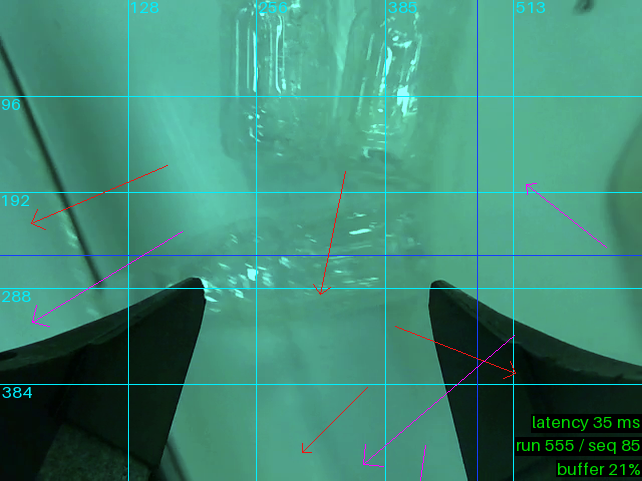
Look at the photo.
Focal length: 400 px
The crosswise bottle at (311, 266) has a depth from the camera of 274 mm.
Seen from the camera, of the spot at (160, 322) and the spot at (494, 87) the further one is the spot at (494, 87).
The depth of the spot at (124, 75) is 282 mm.
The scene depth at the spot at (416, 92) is 261 mm.
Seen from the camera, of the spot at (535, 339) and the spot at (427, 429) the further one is the spot at (427, 429).
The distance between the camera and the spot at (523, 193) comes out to 257 mm.
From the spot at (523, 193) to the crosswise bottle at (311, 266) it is 149 mm.
